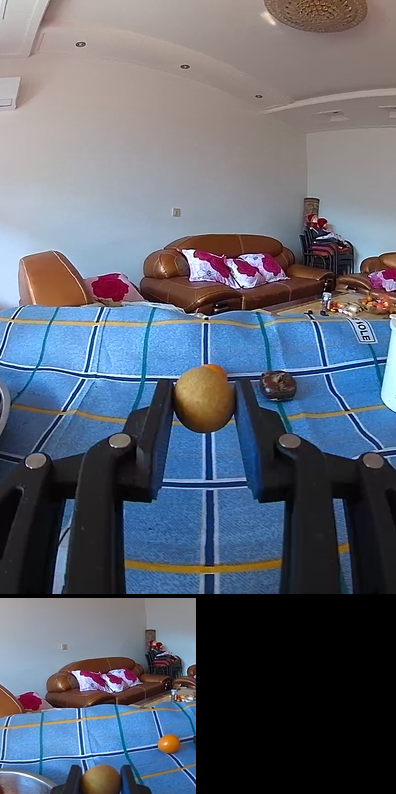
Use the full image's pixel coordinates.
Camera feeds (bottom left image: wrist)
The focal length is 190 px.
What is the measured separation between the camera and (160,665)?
380.5 centimetres

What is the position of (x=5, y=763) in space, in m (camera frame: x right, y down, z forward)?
(-0.168, 0.116, 0.293)

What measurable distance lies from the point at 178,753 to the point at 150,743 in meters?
0.058

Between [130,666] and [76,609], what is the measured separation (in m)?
1.483

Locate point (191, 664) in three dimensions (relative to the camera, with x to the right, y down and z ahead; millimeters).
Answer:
(2097, -788, 3835)

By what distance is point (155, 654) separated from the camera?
3.924m

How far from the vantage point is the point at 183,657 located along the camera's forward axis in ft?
12.939

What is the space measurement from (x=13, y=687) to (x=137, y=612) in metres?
3.317

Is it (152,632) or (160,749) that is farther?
(152,632)

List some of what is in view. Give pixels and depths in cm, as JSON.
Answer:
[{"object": "metal bowl", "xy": [33, 777], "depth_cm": 21.3}, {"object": "blue checked cloth", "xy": [60, 748], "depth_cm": 33.1}, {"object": "yellow-brown round fruit", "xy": [100, 786], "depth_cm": 9.6}]

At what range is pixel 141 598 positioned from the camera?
4.248 metres

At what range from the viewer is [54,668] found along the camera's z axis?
2766 mm

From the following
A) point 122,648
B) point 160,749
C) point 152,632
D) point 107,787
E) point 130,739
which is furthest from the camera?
point 152,632

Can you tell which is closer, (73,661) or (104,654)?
(73,661)

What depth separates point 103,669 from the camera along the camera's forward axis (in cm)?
304.5

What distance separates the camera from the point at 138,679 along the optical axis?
3451 millimetres

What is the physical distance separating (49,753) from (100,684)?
2182 millimetres

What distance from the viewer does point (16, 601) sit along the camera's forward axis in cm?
222.2
